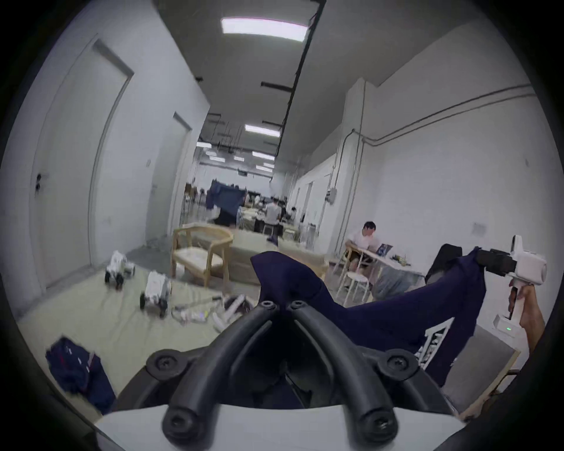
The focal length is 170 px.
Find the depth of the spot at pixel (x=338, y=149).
approx. 4.30 m
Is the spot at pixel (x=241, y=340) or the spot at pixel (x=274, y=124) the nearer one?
the spot at pixel (x=241, y=340)
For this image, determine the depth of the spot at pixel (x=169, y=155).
approx. 2.43 m
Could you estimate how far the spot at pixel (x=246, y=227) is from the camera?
approx. 5.28 m
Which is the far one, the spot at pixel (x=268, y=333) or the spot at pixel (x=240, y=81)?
the spot at pixel (x=240, y=81)
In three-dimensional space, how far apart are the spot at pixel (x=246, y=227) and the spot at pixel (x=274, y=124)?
approx. 5.77 m
